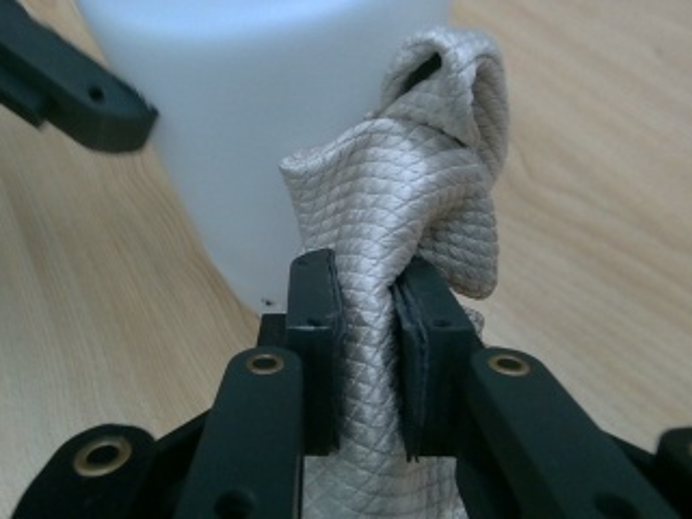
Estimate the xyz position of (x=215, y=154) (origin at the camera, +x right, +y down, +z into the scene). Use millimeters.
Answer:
(-30, -24, 105)

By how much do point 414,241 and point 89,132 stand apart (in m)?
0.072

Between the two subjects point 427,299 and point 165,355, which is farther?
point 165,355

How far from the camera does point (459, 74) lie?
8.1cm

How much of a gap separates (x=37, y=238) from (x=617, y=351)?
244 mm

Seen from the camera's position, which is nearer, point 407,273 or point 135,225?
point 407,273

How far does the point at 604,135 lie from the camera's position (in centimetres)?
21.9

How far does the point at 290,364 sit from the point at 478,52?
6.1cm

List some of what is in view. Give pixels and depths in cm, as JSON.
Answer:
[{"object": "beige cloth", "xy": [411, 184], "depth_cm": 8.8}]

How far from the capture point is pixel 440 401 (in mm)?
77

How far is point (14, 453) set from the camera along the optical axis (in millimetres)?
159

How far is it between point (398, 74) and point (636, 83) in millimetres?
205

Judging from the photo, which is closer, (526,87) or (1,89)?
(1,89)

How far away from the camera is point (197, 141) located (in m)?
0.103

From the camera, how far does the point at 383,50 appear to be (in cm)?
8.1

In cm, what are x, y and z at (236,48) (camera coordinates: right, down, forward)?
(-2.0, -3.8, 8.3)

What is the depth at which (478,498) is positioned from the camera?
6.8 centimetres

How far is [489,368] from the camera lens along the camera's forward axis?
6.9 centimetres
